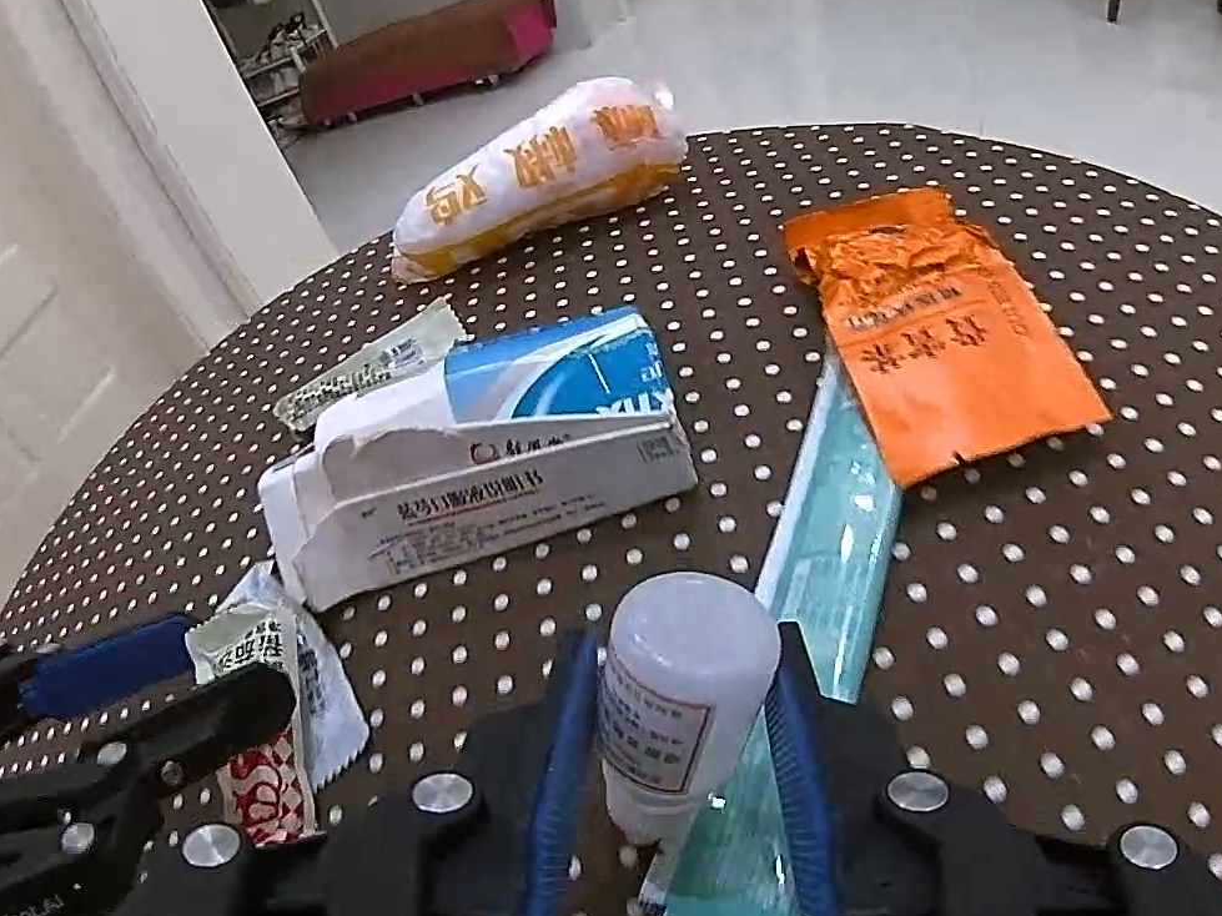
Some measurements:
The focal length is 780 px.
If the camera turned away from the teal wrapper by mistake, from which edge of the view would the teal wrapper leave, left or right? right
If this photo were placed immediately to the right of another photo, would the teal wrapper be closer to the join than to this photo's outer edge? no
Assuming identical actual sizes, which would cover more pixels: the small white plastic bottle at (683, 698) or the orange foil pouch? the small white plastic bottle
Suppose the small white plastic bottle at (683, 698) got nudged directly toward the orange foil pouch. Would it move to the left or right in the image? right
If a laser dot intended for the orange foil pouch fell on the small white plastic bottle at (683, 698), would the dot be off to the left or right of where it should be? left
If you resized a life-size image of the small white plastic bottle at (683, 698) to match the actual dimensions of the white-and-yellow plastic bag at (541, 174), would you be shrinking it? no
